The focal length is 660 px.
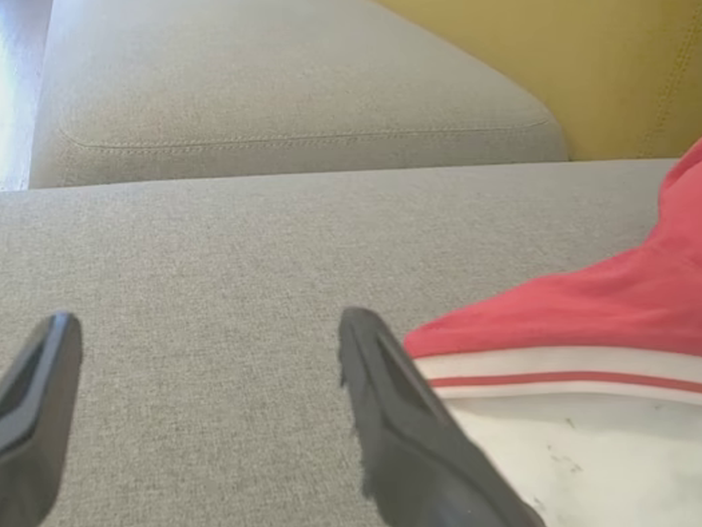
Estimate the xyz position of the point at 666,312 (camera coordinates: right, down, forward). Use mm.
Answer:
(115, 18, 271)

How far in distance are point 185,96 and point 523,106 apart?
374mm

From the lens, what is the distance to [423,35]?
3.153 feet

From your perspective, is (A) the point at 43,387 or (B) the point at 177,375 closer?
(A) the point at 43,387

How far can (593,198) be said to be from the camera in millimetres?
470

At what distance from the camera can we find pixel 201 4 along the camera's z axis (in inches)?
38.11

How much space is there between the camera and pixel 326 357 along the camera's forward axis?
28.9 cm

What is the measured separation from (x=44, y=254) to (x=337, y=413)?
0.189 metres

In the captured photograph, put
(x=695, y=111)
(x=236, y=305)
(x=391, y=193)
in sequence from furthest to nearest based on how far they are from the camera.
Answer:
(x=695, y=111)
(x=391, y=193)
(x=236, y=305)

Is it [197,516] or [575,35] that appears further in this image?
[575,35]

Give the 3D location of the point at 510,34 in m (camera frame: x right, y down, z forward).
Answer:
(0.199, -0.296, 0.907)

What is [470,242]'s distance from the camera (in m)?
0.390

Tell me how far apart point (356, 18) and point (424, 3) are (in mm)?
175

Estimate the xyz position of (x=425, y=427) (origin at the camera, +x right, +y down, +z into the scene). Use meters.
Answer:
(0.009, 0.020, 0.085)

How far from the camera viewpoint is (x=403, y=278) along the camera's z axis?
348mm

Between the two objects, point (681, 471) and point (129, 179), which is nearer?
point (681, 471)

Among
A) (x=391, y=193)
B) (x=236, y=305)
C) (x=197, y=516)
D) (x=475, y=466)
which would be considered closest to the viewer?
(x=475, y=466)

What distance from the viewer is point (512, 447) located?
0.846 feet

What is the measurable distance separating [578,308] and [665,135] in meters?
0.543

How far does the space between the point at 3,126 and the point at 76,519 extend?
1517 mm

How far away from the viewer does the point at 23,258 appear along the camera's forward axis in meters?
0.331

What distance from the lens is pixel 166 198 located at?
41.4 centimetres

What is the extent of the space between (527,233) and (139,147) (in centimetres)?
36.2
